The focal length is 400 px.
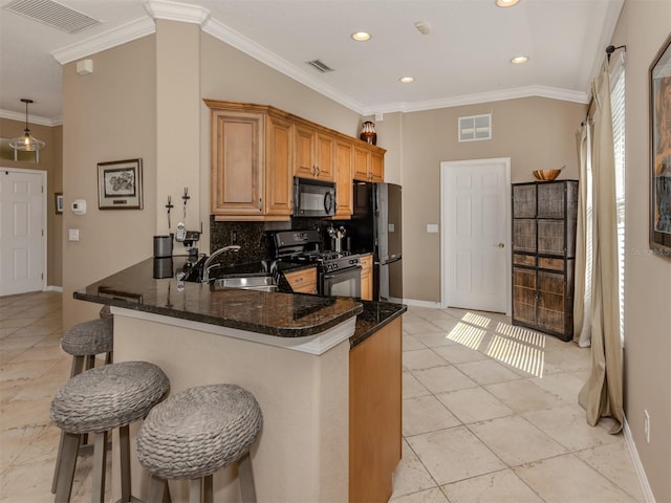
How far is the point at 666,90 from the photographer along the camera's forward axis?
162 cm

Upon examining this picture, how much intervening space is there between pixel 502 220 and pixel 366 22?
10.5 feet

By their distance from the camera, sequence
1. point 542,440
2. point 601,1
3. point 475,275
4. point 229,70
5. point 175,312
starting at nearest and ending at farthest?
point 175,312 → point 542,440 → point 601,1 → point 229,70 → point 475,275

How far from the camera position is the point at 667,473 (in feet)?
5.35

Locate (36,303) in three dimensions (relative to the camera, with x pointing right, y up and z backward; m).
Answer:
(-4.58, -0.79, -6.12)

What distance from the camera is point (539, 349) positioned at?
4016 millimetres

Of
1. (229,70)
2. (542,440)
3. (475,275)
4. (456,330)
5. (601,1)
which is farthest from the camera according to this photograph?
(475,275)

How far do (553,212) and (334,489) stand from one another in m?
3.97

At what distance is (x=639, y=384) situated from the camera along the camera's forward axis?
2.12m

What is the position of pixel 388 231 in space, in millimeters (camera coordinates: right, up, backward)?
(704, 272, -5312)

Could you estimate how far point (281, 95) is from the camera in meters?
4.30

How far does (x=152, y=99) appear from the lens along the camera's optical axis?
329 centimetres

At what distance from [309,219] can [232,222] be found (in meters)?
1.27

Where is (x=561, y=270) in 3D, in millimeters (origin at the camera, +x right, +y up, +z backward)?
(2411, -207, -4266)

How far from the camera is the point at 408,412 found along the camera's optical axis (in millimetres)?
2748

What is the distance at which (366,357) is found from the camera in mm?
1583

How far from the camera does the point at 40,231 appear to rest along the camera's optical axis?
6.96 meters

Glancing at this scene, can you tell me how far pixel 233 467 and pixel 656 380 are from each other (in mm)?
1873

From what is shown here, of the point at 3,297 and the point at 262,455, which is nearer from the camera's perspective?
the point at 262,455

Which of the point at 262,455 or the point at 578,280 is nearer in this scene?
the point at 262,455

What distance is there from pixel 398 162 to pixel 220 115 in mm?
3188

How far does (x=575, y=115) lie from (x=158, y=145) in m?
4.82
